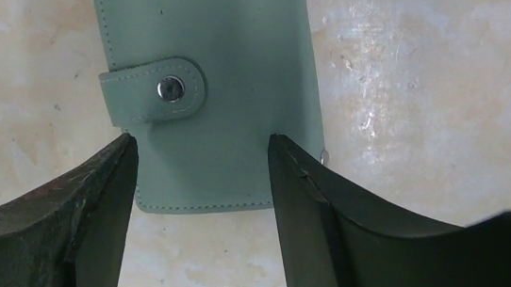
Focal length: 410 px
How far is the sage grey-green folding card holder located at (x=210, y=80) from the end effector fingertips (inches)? Approx. 0.9 inches
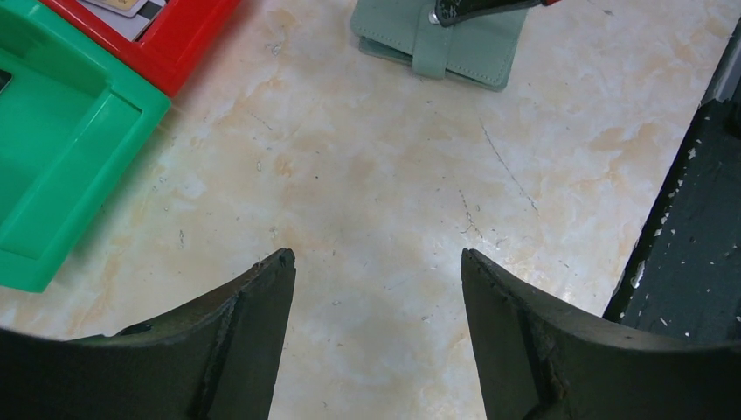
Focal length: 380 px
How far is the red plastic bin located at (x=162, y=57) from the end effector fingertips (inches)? Approx. 6.6 inches
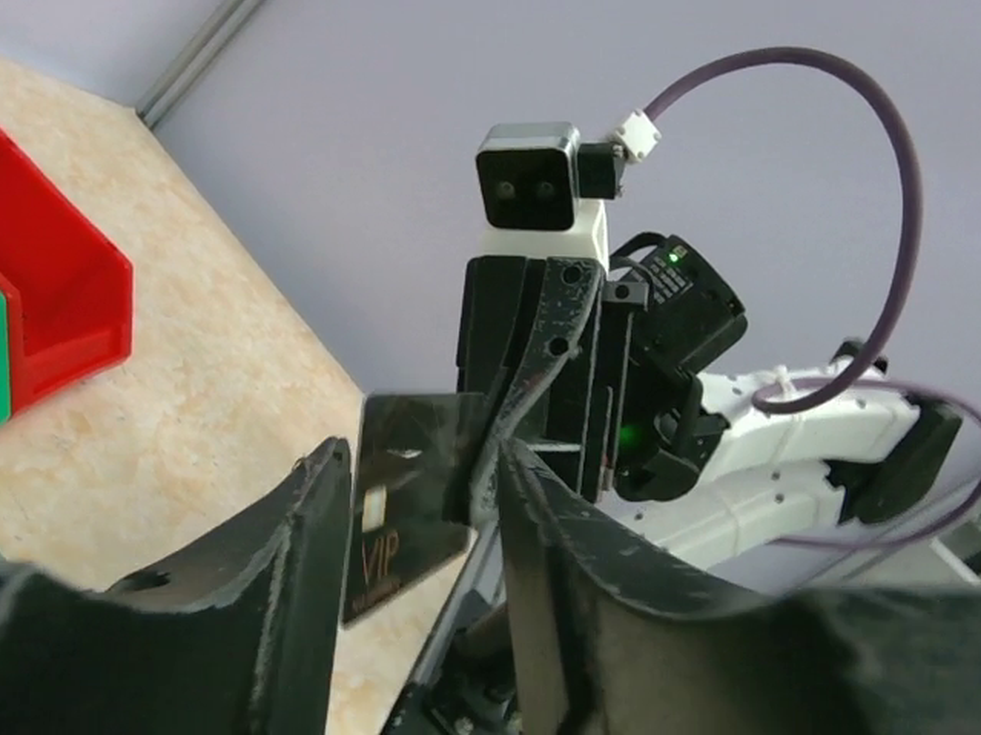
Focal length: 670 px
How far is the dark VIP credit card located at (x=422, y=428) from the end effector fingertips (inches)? Approx. 1.3 inches
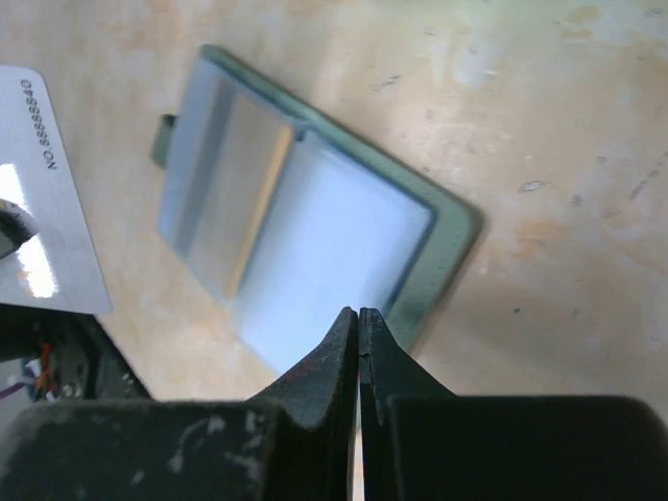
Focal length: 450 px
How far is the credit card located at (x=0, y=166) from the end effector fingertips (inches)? Approx. 4.6 inches
